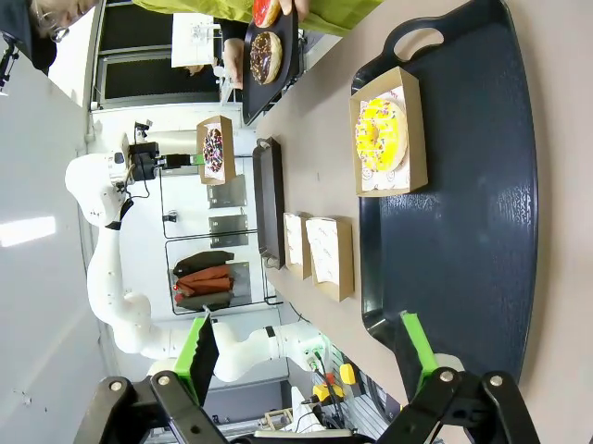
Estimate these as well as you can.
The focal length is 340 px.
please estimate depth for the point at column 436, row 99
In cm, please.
33 cm
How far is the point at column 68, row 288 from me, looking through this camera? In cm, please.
296 cm
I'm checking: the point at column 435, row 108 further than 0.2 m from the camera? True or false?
true
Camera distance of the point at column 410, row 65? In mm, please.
361 mm
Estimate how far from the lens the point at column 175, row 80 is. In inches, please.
164 in
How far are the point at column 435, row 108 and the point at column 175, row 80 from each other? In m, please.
4.70 m
